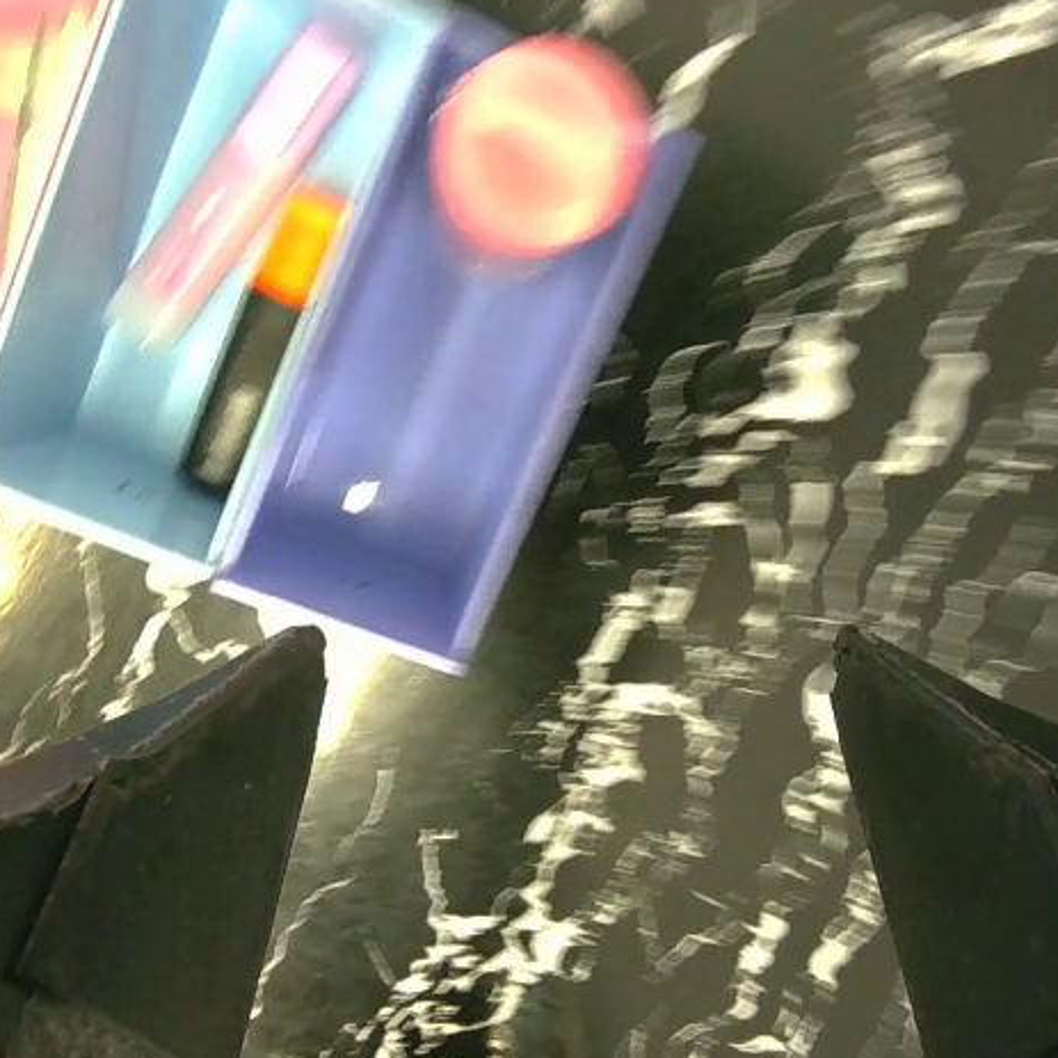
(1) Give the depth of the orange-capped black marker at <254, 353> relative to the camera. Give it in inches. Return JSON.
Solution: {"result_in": 12.2}
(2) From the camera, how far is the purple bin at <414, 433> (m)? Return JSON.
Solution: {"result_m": 0.325}
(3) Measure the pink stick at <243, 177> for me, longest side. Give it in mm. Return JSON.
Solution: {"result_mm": 117}
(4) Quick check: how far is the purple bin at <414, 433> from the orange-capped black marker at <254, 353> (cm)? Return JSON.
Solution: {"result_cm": 6.1}
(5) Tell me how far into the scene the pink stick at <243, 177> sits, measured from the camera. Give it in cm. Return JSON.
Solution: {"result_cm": 28.8}
